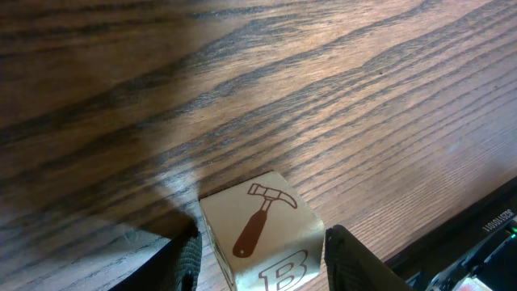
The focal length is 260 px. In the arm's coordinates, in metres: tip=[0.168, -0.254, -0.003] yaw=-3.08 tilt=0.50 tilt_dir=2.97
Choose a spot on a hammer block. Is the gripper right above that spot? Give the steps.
Hammer block: at (264, 226)
Going straight down, the gripper lands at: (256, 238)
Offset right in the image ≈ -0.003 m
Offset up in the image ≈ 0.019 m
Image right, in the arm's axes = (cos(yaw), sin(yaw)) = (cos(-3.08), sin(-3.08)) = (-0.998, -0.062)
Image up, in the arm's axes = (-sin(yaw), cos(yaw)) = (0.062, -0.998)
Move = offset right * image right + offset up * image up = -0.003 * (-0.998, -0.062) + 0.019 * (0.062, -0.998) = (0.004, -0.019) m
Goal = tip + move = (0.168, -0.254) + (0.004, -0.019) = (0.172, -0.273) m
Distance to move = sqrt(0.004^2 + (-0.019)^2) = 0.019 m
Lined up (within 0.02 m)? 0.019 < 0.02, so yes
